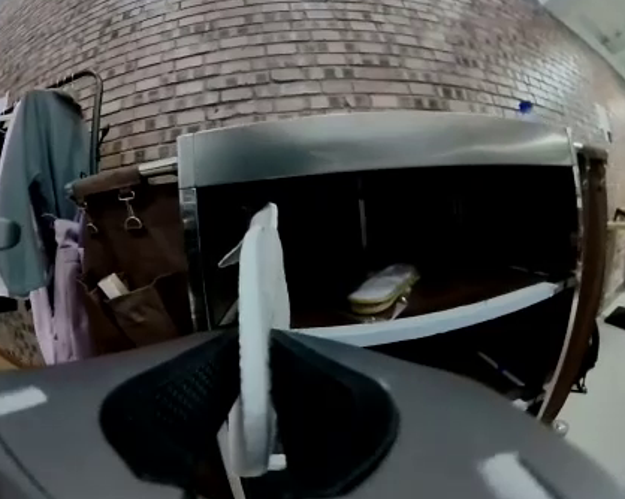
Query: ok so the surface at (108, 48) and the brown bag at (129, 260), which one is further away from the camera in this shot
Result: surface at (108, 48)
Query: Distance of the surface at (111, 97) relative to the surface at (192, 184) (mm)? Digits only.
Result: 878
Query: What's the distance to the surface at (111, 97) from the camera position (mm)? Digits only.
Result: 551
